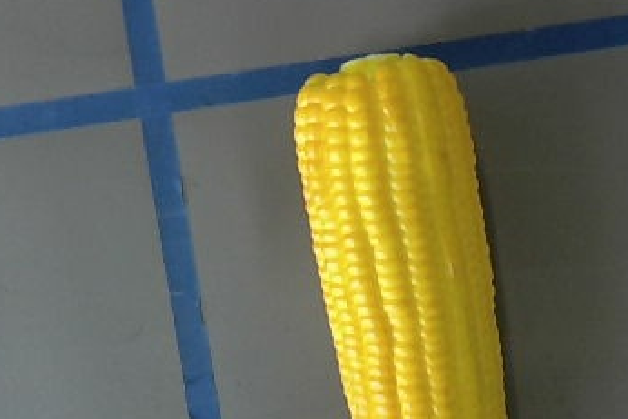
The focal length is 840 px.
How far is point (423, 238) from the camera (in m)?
0.23
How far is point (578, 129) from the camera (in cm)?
27.2
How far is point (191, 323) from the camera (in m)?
0.27
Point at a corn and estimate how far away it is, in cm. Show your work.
Pixel: (380, 124)
Endpoints: (338, 363), (497, 336)
Apparent span = √((497 − 338)² + (363 − 336)²) = 161 px
Actual span ≈ 4.7 cm
Distance = focal length × actual span ÷ apparent span = 840 × 4.7 ÷ 161 = 24.5 cm
